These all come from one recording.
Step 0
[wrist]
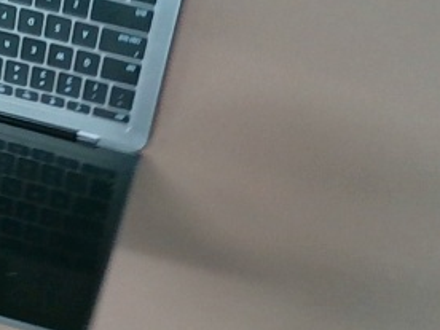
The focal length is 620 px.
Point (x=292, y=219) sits 471 mm from the camera.
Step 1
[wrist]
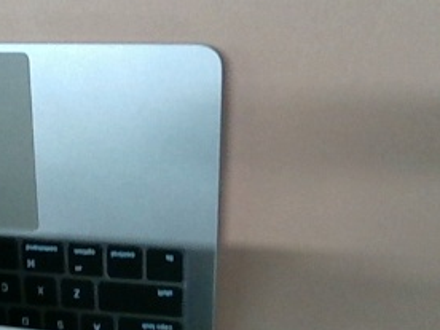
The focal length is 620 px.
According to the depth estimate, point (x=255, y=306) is 299 mm from the camera.
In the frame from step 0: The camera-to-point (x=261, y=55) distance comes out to 426 mm.
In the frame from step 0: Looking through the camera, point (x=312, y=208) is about 468 mm away.
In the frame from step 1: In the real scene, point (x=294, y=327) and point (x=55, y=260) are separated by 119 mm, point to point.
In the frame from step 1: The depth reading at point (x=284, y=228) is 287 mm.
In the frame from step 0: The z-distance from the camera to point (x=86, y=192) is 375 mm.
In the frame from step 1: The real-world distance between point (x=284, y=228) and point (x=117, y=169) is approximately 80 mm.
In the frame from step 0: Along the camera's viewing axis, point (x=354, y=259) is 484 mm out.
